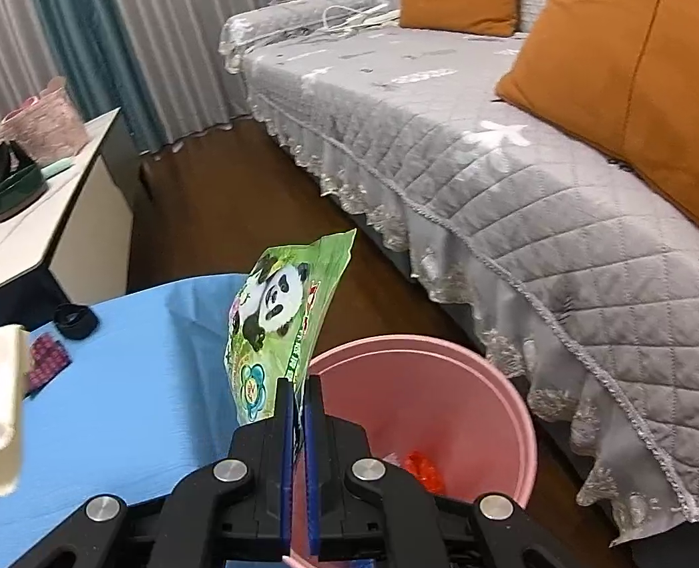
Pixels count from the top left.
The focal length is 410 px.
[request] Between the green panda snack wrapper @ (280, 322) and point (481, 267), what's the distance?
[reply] approx. 38.0 centimeters
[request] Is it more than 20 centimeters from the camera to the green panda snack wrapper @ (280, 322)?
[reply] no
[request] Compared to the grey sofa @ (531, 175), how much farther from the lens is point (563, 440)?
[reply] approx. 10.0 centimeters
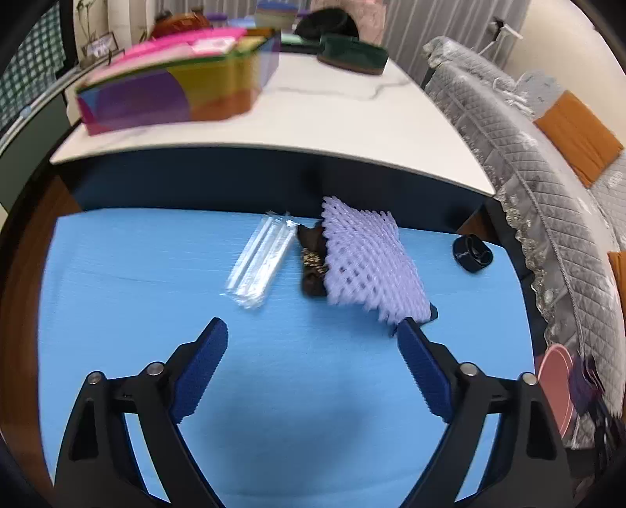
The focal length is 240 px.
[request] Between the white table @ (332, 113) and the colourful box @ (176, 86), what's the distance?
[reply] approx. 17.1 centimeters
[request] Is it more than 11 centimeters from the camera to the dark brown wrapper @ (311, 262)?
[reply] yes
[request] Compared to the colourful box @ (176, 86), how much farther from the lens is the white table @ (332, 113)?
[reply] approx. 7.9 centimeters
